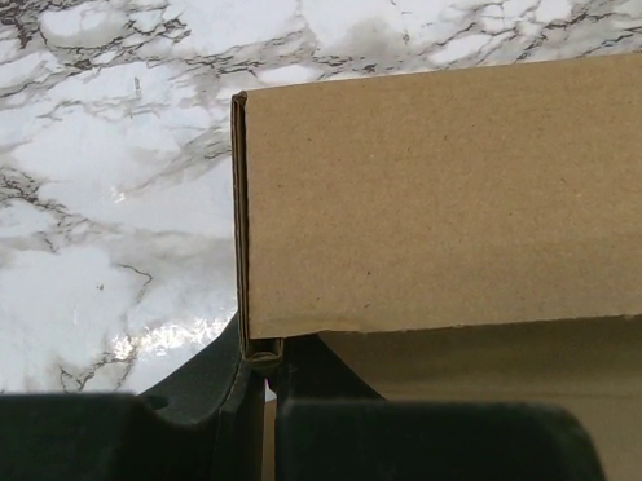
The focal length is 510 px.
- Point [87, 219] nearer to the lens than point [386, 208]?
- no
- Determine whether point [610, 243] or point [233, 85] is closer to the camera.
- point [610, 243]
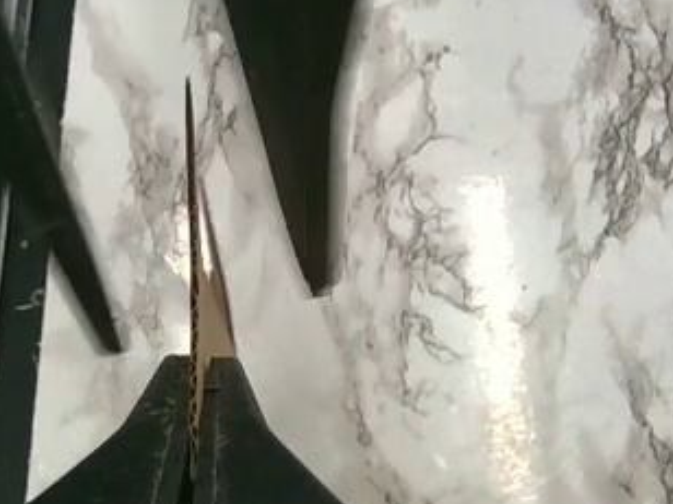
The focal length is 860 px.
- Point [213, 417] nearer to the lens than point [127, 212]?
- yes
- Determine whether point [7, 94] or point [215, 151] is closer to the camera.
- point [7, 94]
